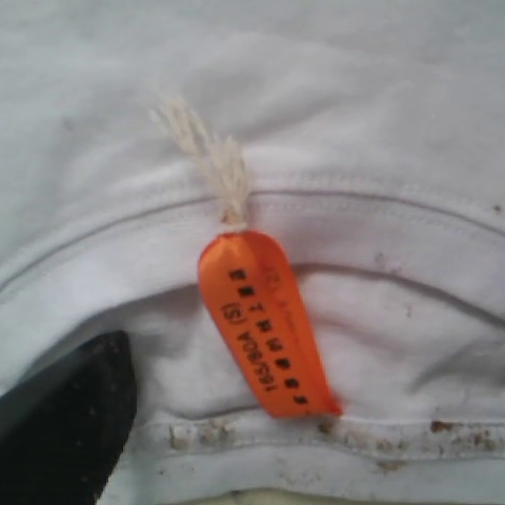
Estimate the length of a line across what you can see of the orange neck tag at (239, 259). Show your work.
True span ≈ 1.7 cm
Endpoints: (199, 277), (277, 243)
Apparent span = √((277 − 199)² + (277 − 243)²) = 85 px
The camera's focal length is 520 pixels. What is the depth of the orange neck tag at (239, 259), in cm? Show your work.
Depth = focal length × true span ÷ apparent span = 520 × 1.7 ÷ 85 = 10.4 cm
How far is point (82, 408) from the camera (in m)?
0.098
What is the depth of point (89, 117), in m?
0.111
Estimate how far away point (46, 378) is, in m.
0.094
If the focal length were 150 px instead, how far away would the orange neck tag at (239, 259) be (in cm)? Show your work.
Depth = focal length × true span ÷ apparent span = 150 × 1.7 ÷ 85 = 3.0 cm
